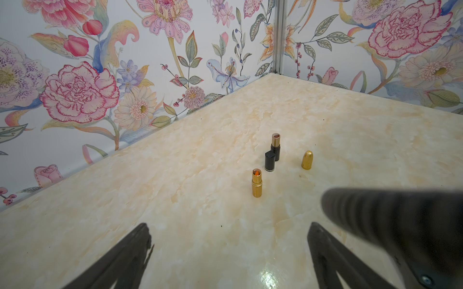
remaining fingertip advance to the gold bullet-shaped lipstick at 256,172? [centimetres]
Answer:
about 17.2 centimetres
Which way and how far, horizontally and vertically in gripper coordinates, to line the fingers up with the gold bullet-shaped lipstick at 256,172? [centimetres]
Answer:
right 4.8 centimetres, down 8.9 centimetres
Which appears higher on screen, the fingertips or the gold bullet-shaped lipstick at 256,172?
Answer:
the gold bullet-shaped lipstick at 256,172
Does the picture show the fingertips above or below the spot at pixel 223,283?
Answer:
above
